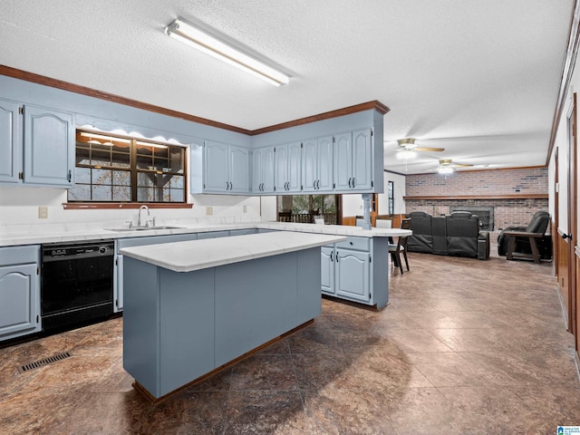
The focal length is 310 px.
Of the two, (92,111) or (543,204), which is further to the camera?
(543,204)

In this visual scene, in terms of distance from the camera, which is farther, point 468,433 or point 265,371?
point 265,371

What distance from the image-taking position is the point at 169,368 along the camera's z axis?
1818 mm

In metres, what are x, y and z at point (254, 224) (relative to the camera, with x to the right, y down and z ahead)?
(-0.55, 0.10, 4.73)

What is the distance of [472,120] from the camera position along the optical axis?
14.7ft

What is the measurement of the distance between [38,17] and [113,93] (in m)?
1.40

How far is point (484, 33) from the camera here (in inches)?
88.6

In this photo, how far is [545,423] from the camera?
1.69 m

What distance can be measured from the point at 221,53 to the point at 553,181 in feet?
24.8

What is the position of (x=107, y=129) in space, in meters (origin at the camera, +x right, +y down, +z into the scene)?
(-2.09, -1.01, 3.54)

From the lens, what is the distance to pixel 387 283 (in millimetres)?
3680

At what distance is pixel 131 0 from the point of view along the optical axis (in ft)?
6.36

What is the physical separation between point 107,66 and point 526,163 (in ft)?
34.1

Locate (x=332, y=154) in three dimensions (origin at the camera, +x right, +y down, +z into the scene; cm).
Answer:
(55, -82, 405)

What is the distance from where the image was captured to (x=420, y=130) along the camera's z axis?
5.12 meters

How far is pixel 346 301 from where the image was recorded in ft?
12.3

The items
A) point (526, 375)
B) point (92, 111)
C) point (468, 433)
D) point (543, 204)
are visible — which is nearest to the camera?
point (468, 433)

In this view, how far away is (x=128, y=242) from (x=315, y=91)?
258cm

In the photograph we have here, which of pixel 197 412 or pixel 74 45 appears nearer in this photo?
pixel 197 412

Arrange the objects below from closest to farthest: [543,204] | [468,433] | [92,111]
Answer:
[468,433] < [92,111] < [543,204]

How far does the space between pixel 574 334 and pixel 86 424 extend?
365 cm

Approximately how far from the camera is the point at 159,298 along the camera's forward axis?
175 cm

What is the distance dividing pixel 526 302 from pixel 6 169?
5.80 meters
